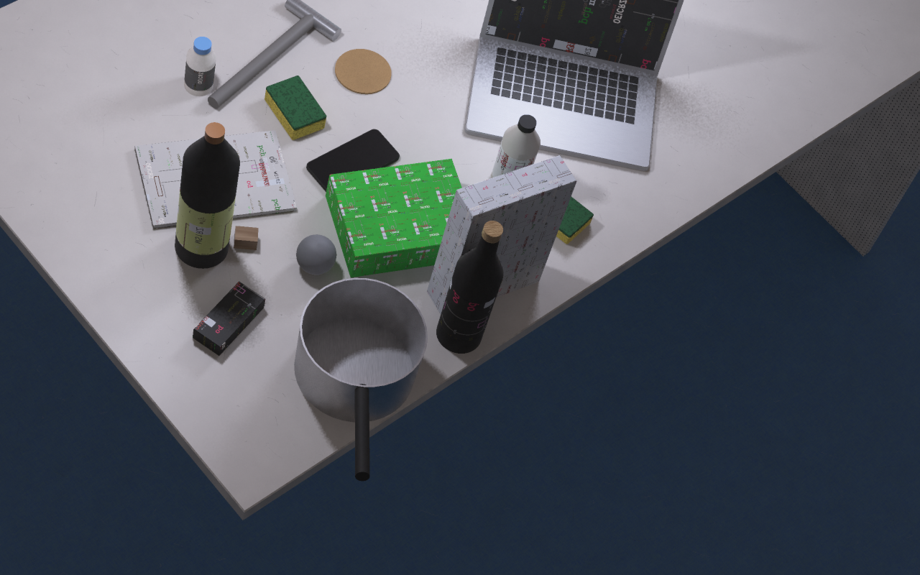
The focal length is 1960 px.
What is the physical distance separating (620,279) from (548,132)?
3.116ft

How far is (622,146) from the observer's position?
11.394 ft

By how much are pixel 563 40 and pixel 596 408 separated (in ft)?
3.075

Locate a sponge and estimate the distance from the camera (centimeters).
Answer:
[295, 107], 336.3 centimeters

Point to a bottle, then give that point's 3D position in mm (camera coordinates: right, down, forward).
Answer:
(471, 294), at (18, 11, 3044)

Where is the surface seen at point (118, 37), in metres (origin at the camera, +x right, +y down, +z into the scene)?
(-0.598, -0.438, 3.425)

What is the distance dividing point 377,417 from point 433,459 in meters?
0.945

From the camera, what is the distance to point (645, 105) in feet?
11.598

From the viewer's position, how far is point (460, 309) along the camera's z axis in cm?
308.7

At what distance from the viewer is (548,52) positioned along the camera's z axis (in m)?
3.565

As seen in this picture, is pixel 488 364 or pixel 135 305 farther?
pixel 488 364

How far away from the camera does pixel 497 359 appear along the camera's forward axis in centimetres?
417.9

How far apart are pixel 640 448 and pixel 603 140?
89.0cm

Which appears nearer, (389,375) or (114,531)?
(389,375)

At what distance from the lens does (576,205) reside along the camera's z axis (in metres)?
3.363

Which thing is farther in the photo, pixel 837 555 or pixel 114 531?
pixel 837 555

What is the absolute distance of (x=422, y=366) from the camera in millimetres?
3161

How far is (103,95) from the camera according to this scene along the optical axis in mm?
3349

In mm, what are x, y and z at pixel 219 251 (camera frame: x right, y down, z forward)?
(-389, -59, 3167)
